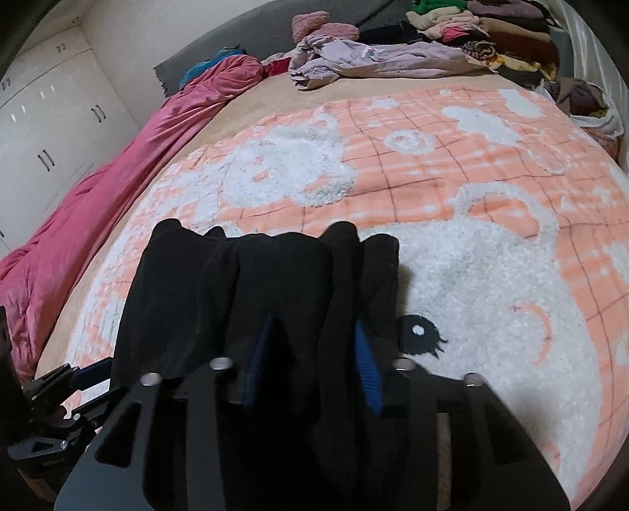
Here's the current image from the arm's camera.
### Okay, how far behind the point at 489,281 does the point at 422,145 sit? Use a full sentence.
From the viewpoint, the point at 422,145 is farther than the point at 489,281 by approximately 0.107 m.

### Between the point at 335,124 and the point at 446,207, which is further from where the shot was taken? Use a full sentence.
In terms of distance to the camera, between the point at 446,207 and the point at 335,124 the larger belongs to the point at 335,124.

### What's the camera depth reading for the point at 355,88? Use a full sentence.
Seen from the camera, the point at 355,88 lies at a depth of 0.448 m.

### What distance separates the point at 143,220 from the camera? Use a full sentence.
From the viewpoint of this photo, the point at 143,220 is 0.385 m away.

